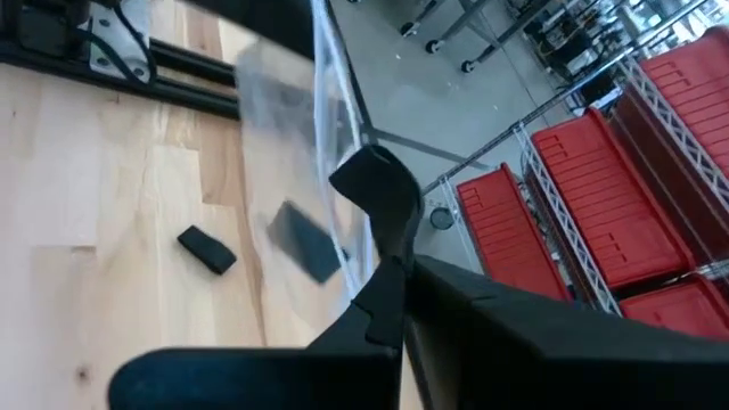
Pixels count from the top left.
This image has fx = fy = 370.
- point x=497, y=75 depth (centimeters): 411.0
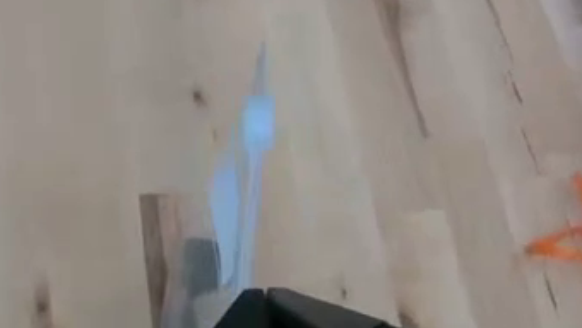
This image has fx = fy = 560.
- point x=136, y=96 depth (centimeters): 30.2
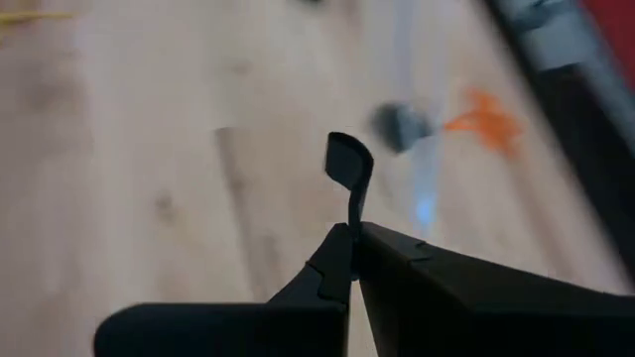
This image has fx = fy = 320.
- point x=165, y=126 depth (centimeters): 27.2
